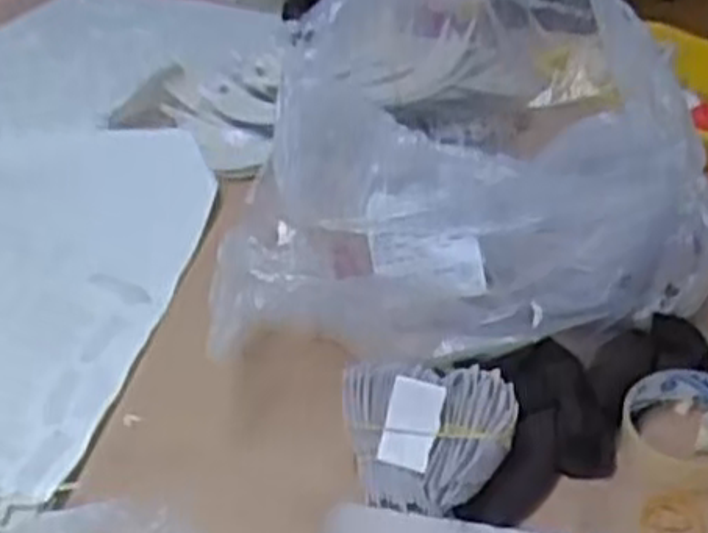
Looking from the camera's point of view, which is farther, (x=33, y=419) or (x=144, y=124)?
(x=144, y=124)

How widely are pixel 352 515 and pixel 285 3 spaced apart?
29.32 inches

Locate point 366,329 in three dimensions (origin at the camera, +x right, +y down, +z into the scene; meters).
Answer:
(0.009, 0.042, 0.710)

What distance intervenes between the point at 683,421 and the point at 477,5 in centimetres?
53.0

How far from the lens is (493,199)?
69.6 centimetres

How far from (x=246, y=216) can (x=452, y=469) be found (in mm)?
280

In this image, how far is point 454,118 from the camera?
99.2cm

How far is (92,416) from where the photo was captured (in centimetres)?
69.8

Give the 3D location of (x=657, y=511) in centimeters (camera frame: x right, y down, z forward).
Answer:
(18.2, 14.7, 62.1)

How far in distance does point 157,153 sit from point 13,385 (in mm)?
281

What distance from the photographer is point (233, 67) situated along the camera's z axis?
1047 millimetres

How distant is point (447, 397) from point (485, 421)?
26mm

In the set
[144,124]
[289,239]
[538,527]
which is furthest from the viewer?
[144,124]

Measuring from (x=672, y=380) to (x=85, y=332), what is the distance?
41.7 centimetres

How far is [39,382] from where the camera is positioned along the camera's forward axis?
749 millimetres

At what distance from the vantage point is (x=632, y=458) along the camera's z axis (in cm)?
65.2

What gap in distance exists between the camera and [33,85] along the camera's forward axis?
110.6 centimetres

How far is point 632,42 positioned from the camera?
76.7 cm

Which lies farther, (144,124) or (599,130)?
(144,124)

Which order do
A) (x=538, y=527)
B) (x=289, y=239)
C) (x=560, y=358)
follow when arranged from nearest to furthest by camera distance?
(x=538, y=527), (x=560, y=358), (x=289, y=239)

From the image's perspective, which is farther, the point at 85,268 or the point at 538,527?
the point at 85,268

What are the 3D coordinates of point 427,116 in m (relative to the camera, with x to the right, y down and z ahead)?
(0.068, -0.137, 0.981)

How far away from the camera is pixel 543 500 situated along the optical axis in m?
0.635
